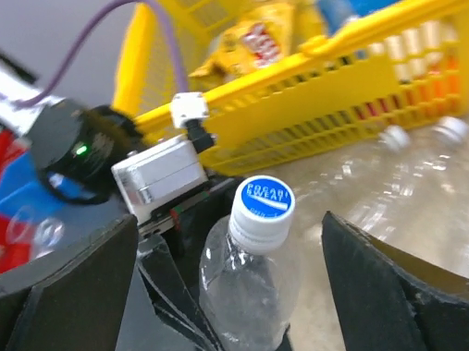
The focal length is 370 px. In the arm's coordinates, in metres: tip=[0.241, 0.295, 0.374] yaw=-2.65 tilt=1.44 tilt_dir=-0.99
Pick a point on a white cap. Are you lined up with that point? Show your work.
White cap: pixel (260, 220)
Spot straight below the gripper: (268, 242)
Offset right in the image ≈ 0.003 m
Offset up in the image ≈ 0.008 m
Image right, in the arm's axes = (cos(yaw), sin(yaw)) = (cos(-2.65), sin(-2.65)) = (-0.882, -0.472)
Image up, in the arm's axes = (-sin(yaw), cos(yaw)) = (0.472, -0.882)
Move = offset right · image right + offset up · image up = 0.003 · (-0.882, -0.472) + 0.008 · (0.472, -0.882) = (0.001, -0.008) m
New position = tip + move = (0.241, 0.295) + (0.001, -0.008) = (0.242, 0.287) m
Length of the move = √(0.001² + (-0.008)²) = 0.008 m
Lined up (within 0.02 m)? 0.008 < 0.02, so yes
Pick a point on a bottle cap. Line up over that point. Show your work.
Bottle cap: pixel (453, 128)
Spot straight below the gripper: (268, 242)
Offset right in the image ≈ 0.104 m
Offset up in the image ≈ 0.201 m
Image right, in the arm's axes = (cos(yaw), sin(yaw)) = (cos(-2.65), sin(-2.65)) = (-0.882, -0.472)
Image up, in the arm's axes = (-sin(yaw), cos(yaw)) = (0.472, -0.882)
Move = offset right · image right + offset up · image up = 0.104 · (-0.882, -0.472) + 0.201 · (0.472, -0.882) = (0.003, -0.226) m
New position = tip + move = (0.241, 0.295) + (0.003, -0.226) = (0.244, 0.069) m
Length of the move = √(0.003² + (-0.226)²) = 0.226 m
Lined up before the move (within 0.02 m)? 0.226 ≥ 0.02, so no
